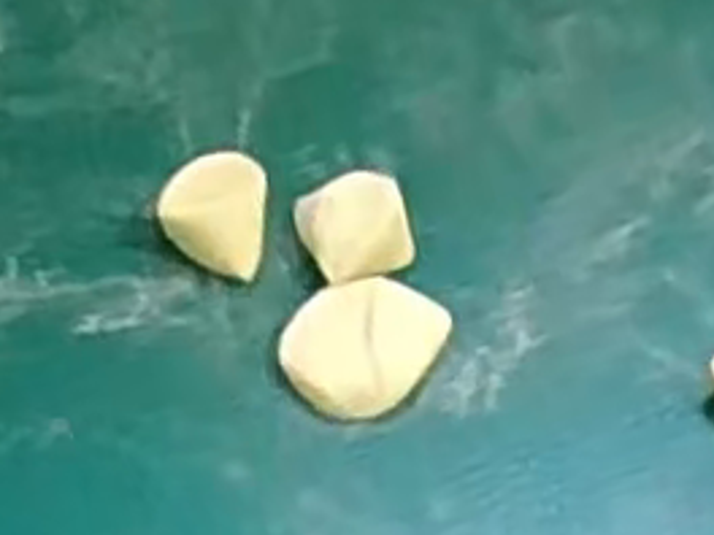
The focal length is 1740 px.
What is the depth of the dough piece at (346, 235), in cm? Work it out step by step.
Edges: (299, 239), (407, 212)
True size ≈ 2.4 cm
Size in pixels = √((407 − 299)² + (239 − 212)²) = 111 px
Distance = focal length × true size / size in pixels = 1740 × 2.4 / 111 = 37.6 cm
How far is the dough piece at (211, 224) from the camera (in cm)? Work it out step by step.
Edges: (227, 150), (228, 280)
True size ≈ 2.8 cm
Size in pixels = √((228 − 227)² + (280 − 150)²) = 130 px
Distance = focal length × true size / size in pixels = 1740 × 2.8 / 130 = 37.5 cm
